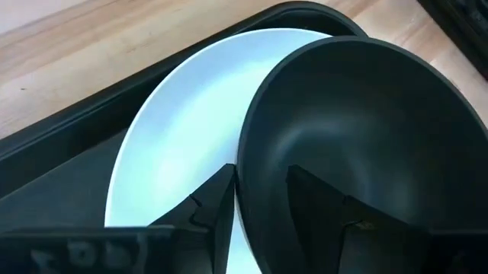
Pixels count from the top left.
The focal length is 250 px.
the hollow at (366, 129) alignment move from the tool axis: right by 2.7 inches / up by 0.2 inches
left-right and up-down from the gripper's centerline to the plate at (175, 114): left by 2.1 inches / up by 0.5 inches
